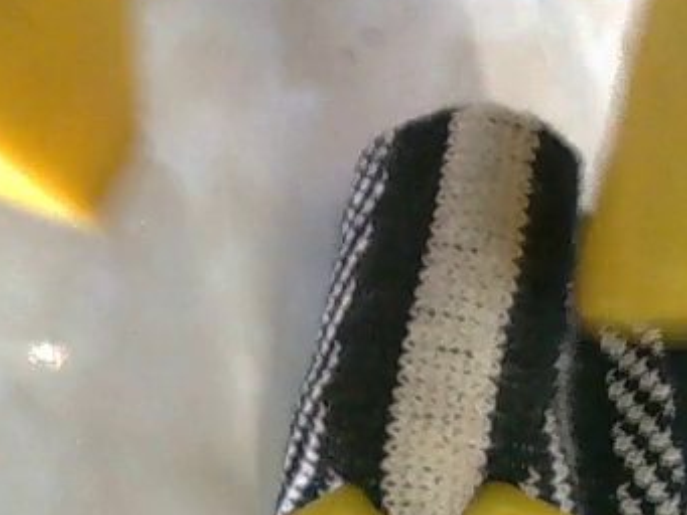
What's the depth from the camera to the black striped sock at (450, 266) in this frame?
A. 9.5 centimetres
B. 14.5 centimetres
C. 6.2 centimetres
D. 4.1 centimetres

A

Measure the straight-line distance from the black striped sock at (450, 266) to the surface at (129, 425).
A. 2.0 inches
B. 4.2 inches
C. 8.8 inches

A

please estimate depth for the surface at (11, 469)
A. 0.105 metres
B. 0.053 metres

A

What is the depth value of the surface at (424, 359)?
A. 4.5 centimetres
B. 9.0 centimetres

B

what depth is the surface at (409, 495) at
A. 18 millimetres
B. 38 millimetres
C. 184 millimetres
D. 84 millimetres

D

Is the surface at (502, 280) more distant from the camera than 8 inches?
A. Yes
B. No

B

